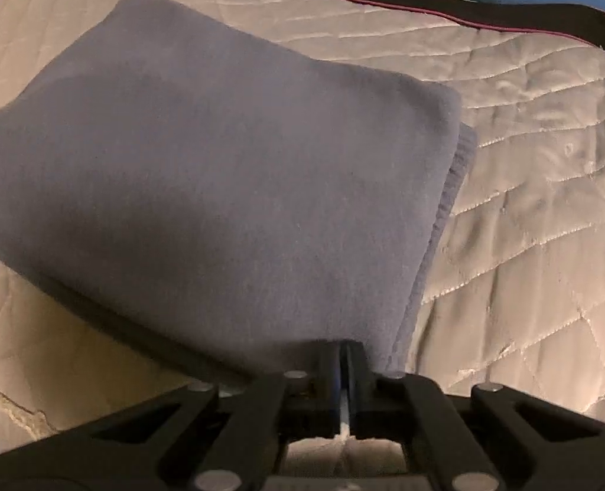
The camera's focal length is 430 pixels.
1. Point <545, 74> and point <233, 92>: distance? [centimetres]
28.1
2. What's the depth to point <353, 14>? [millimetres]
386
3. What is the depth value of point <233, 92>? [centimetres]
21.4
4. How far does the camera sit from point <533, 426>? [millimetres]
70
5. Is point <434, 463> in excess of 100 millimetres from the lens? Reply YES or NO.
NO.
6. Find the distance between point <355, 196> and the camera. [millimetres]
170
